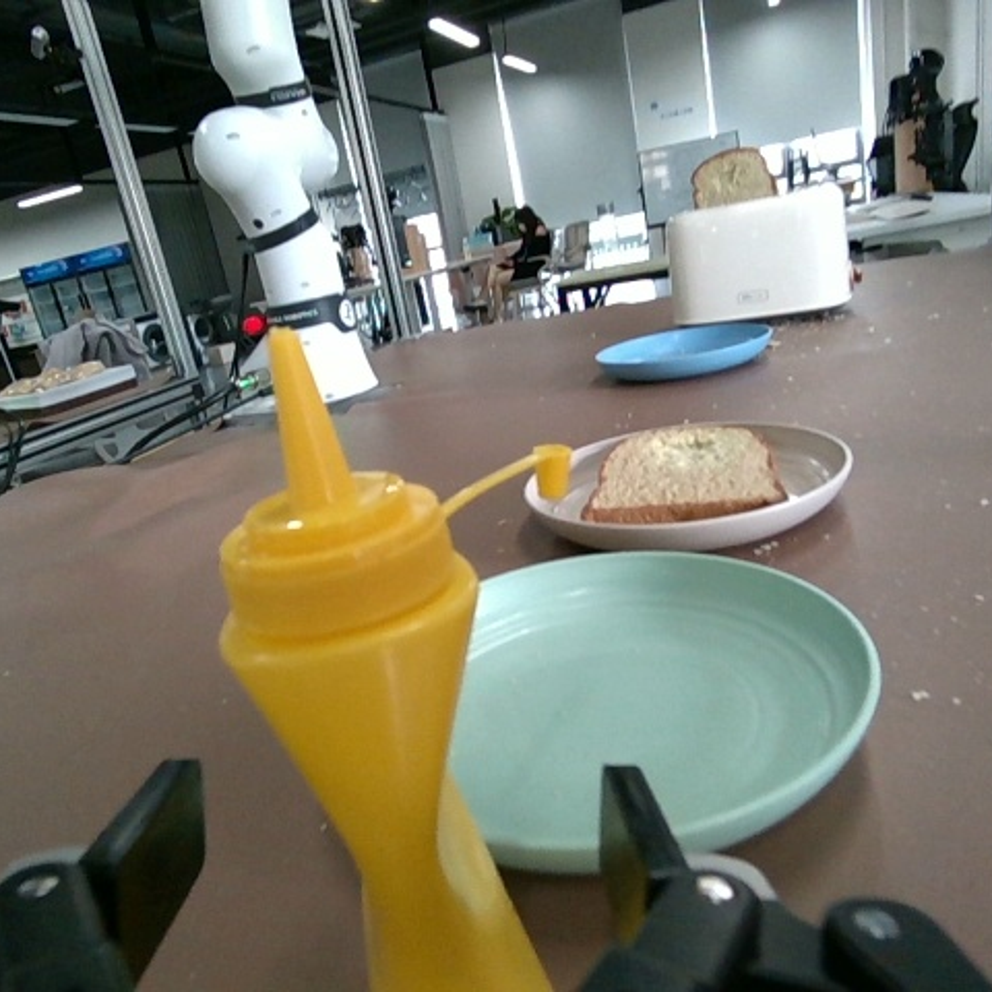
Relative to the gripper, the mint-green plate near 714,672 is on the right.
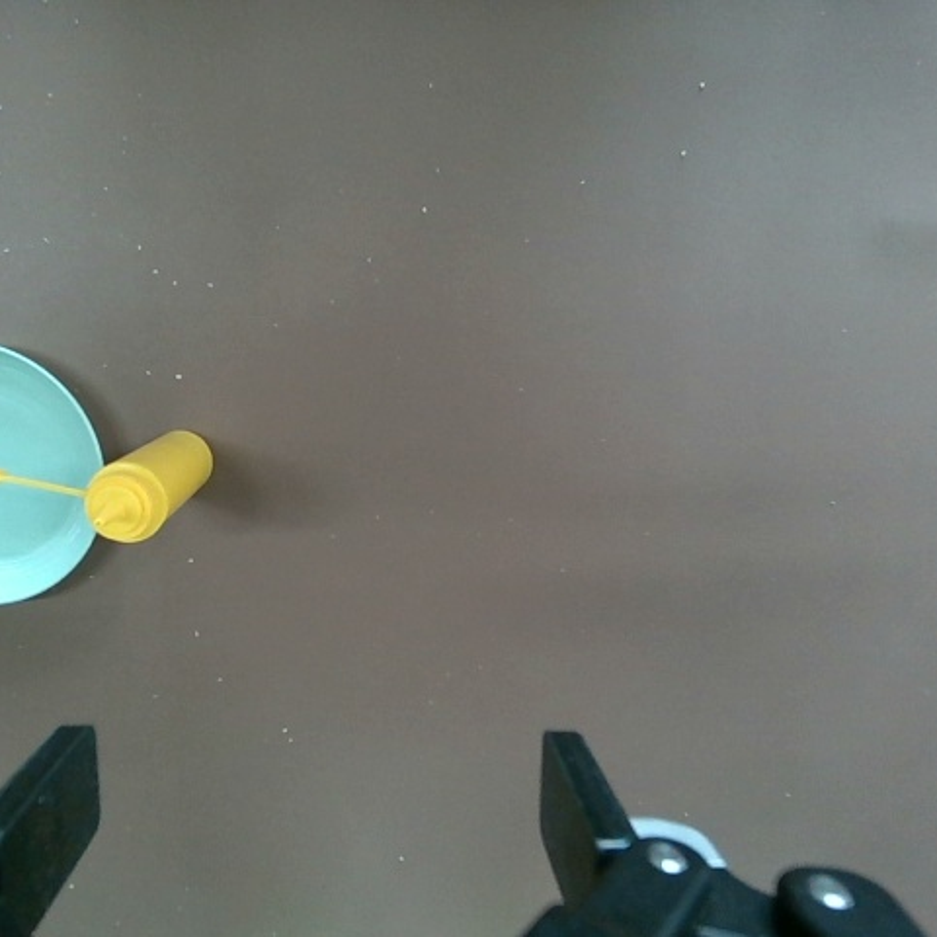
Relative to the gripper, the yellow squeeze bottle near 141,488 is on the left.
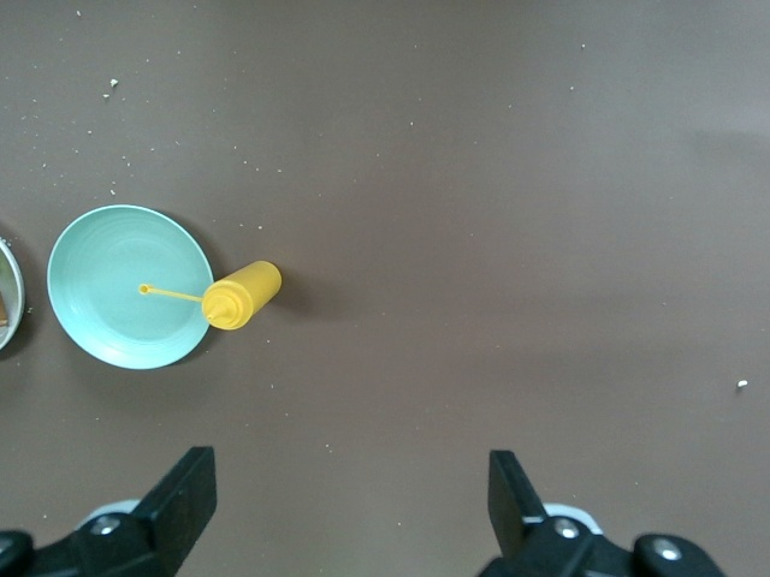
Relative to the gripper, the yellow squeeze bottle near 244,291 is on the left.
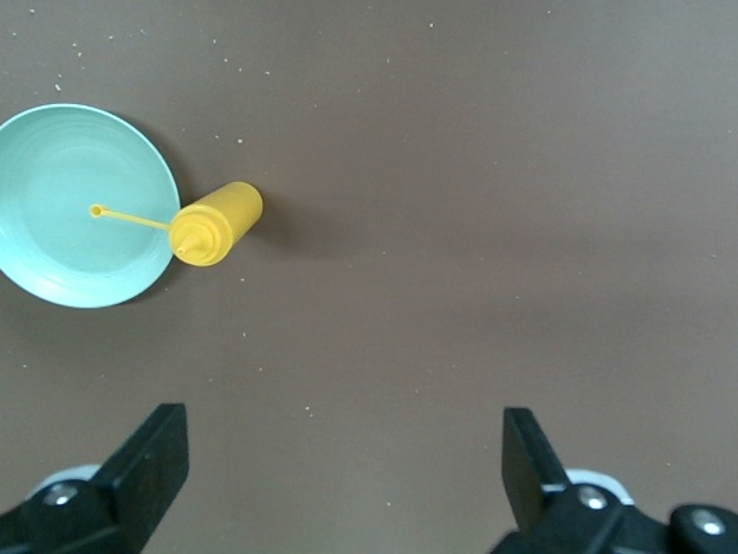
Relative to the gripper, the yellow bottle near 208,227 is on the left.
